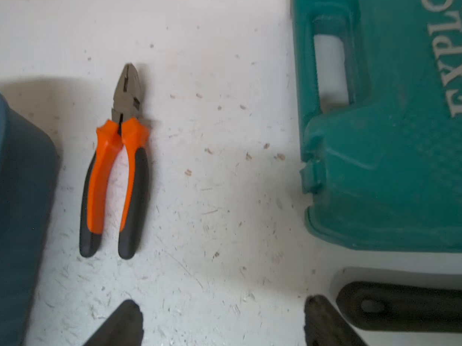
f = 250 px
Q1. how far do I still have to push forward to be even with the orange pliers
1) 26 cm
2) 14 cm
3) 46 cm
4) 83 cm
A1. 2

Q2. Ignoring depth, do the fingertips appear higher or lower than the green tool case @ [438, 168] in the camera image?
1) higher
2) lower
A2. 2

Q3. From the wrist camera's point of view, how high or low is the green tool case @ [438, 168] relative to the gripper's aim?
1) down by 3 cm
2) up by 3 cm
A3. 2

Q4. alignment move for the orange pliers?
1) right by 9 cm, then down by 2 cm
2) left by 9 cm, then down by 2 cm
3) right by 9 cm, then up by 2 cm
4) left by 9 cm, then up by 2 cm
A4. 4

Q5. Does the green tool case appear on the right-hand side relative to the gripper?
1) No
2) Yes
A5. 2

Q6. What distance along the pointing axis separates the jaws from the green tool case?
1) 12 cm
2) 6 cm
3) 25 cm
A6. 2

